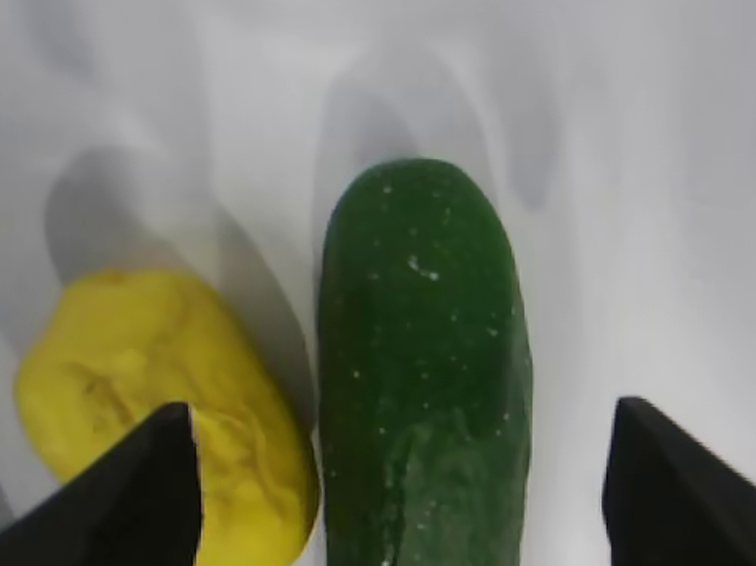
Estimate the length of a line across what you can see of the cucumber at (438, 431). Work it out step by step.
Actual size ~ 4.0 cm
Edge pixels: (319, 431), (531, 431)
Apparent size = 531 - 319 = 212 px
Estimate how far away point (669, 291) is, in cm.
16.8
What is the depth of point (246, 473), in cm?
14.6
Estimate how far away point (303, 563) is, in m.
0.192
